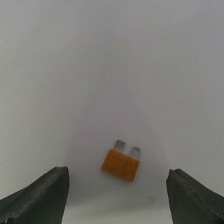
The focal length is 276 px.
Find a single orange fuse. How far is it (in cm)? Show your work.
Location: (120, 162)
Endpoints: (106, 154), (138, 166)
Size in pixels = √((138 - 106)² + (166 - 154)²) = 34 px
True size ≈ 1.9 cm
Depth = focal length · true size / size in pixels = 276 · 1.9 / 34 = 15.4 cm
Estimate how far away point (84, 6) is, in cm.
14.8
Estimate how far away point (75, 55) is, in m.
0.149
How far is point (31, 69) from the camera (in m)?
0.148
